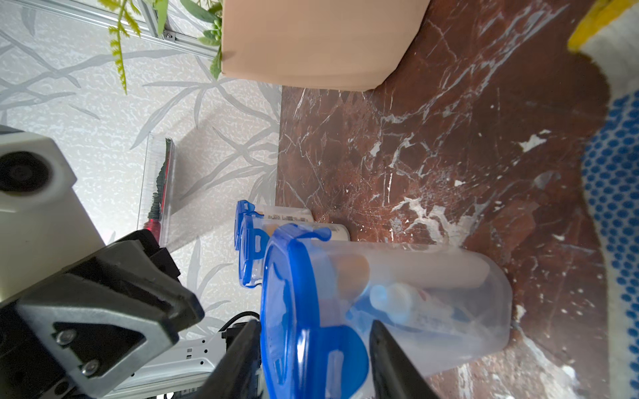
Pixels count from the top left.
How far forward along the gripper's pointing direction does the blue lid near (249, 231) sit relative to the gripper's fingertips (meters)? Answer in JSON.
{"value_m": 0.156}
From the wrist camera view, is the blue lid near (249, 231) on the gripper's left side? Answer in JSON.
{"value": true}
